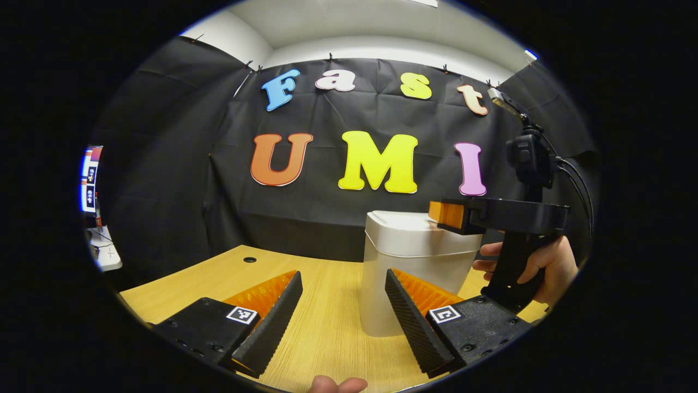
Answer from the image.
How far is the wooden desktop at x=328, y=327 from me, looking through this camera?
[a] 11 inches
[b] 6 inches
[c] 3 inches
a
the camera and the spot at x=362, y=319 less than 8 inches apart?
[a] No
[b] Yes
a
depth from camera for the black cloth wall at x=328, y=218
[a] 45 inches
[b] 28 inches
[c] 74 inches
[d] 120 inches
b
Is the spot at x=380, y=330 more than 4 inches from where the picture was taken?
[a] No
[b] Yes
b
What's the range from the camera to the spot at x=420, y=189?
[a] 13 inches
[b] 28 inches
[c] 6 inches
b
Depth reading at the spot at x=389, y=246?
[a] 9 inches
[b] 4 inches
a
Can you tell how far the spot at x=324, y=210 is from the camera?
[a] 122 inches
[b] 58 inches
[c] 28 inches
c
What's the range from the camera to the spot at x=271, y=268?
[a] 7 inches
[b] 12 inches
[c] 20 inches
c
